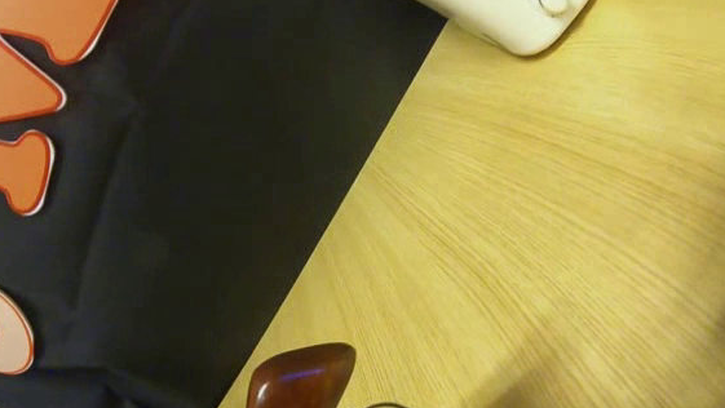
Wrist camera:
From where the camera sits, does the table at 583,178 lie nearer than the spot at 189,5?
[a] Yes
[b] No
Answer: a
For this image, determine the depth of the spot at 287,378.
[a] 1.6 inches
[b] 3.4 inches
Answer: b
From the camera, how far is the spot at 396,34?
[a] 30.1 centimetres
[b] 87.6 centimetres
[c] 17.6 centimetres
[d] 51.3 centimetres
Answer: d
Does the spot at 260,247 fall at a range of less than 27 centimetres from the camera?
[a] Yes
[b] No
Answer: b
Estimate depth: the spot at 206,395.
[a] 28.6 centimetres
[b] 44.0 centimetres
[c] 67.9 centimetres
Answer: c
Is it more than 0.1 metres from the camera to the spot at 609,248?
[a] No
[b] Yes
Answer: b
